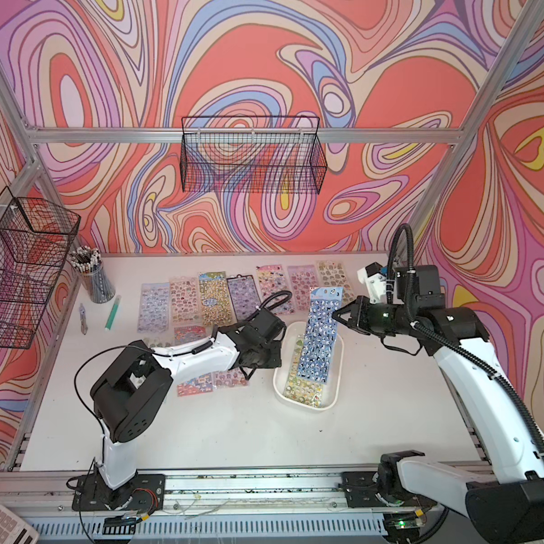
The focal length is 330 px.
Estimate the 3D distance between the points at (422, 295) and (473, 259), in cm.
48.2
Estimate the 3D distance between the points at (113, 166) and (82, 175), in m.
0.105
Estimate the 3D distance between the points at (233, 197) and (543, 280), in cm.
80.4
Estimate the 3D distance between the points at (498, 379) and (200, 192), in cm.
88.5
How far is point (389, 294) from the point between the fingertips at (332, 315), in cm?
13.0
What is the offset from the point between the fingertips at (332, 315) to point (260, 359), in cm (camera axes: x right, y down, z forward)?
-16.1, 10.1, 1.2
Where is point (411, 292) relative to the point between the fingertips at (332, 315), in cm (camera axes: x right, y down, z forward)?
7.4, -5.5, -18.6
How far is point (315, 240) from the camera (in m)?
1.229
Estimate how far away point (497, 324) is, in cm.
81.8
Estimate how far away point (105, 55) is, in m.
0.789
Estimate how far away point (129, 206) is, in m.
1.113
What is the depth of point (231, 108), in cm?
88.2
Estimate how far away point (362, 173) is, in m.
1.033
